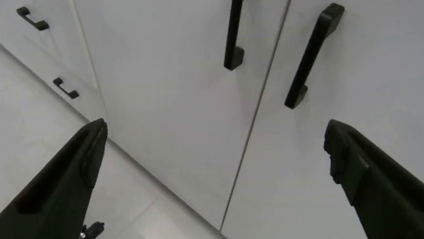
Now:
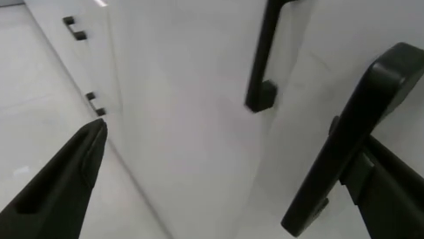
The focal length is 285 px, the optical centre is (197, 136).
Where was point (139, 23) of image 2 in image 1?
[117, 12]
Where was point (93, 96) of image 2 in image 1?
[61, 81]
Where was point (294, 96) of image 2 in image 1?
[256, 53]
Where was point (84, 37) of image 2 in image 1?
[47, 26]
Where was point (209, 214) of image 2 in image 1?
[202, 151]
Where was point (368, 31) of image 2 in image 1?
[291, 13]
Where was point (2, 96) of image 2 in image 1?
out of view
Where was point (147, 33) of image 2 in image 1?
[126, 19]
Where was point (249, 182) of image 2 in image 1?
[232, 116]
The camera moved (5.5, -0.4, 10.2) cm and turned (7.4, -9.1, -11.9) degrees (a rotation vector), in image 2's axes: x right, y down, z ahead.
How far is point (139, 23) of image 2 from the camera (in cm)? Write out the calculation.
Same point in image 1: (117, 12)
Lens distortion: small
Corrected for the turn = (117, 12) rotated by (-7.4, 9.1, 11.9) degrees = (188, 48)
Parallax in x = 188 − 139 = 49 px
Pixels from centre = 188 − 197 = -9 px
Depth = (focal length × move right − pixels from centre × move ahead) ÷ parallax = (285 × 5.5 − (-9) × 10.2) ÷ 49 = (1567.5 − (-91.8)) ÷ 49 = 1659.3 ÷ 49 = 33.9 cm
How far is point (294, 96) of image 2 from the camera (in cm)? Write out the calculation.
Same point in image 1: (256, 53)
Lens distortion: small
Corrected for the turn = (256, 53) rotated by (-7.4, 9.1, 11.9) degrees = (315, 107)
Parallax in x = 315 − 294 = 21 px
Pixels from centre = 315 − 197 = 118 px
Depth = (focal length × move right − pixels from centre × move ahead) ÷ parallax = (285 × 5.5 − 118 × 10.2) ÷ 21 = (1567.5 − 1203.6) ÷ 21 = 363.9 ÷ 21 = 17.3 cm
